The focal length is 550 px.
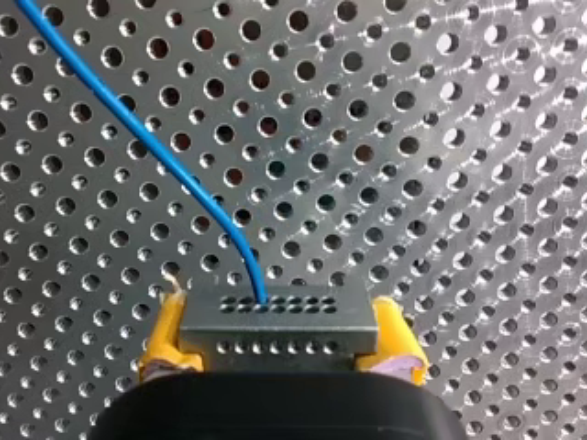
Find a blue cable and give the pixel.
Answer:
[155, 145]

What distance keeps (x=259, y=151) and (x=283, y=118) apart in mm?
18

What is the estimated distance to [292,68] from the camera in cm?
23.9

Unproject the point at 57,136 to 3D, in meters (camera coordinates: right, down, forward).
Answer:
(-0.106, -0.038, 0.246)

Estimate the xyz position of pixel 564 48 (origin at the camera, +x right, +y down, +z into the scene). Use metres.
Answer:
(0.114, -0.072, 0.241)

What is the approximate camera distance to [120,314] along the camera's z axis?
10.86 inches

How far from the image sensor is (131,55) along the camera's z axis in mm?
236

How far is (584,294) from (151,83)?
0.23 m

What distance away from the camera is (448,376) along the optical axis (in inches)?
11.53

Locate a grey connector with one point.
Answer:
(277, 319)

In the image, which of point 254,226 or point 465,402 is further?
point 465,402

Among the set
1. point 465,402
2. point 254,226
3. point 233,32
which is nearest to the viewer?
point 233,32

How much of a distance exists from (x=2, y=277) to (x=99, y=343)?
5.8 cm

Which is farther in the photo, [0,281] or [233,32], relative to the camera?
[0,281]

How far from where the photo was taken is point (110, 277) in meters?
0.27

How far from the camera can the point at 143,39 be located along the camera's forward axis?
234mm

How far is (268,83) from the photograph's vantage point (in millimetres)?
244

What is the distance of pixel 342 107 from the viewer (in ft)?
0.81

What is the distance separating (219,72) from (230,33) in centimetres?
1.6
